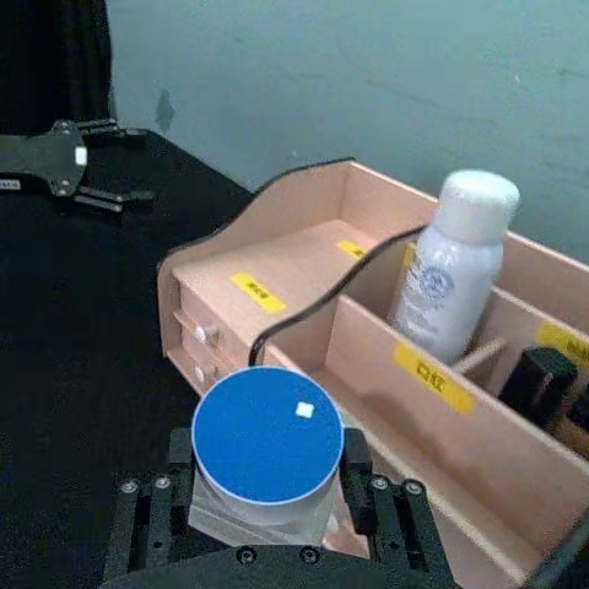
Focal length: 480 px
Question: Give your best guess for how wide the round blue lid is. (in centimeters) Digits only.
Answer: 4.6

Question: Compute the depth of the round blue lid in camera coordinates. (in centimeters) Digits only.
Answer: 14.8

